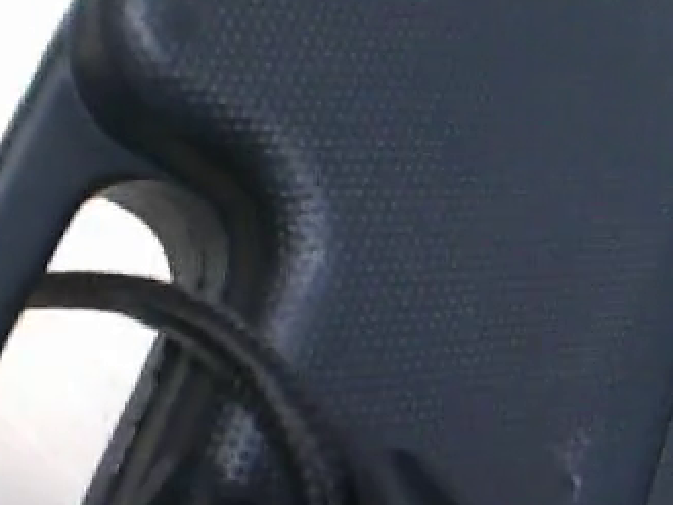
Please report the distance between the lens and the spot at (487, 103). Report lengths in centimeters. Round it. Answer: 14 cm
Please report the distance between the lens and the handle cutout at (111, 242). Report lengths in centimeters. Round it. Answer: 33 cm
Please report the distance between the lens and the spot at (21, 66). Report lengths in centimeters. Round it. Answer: 36 cm
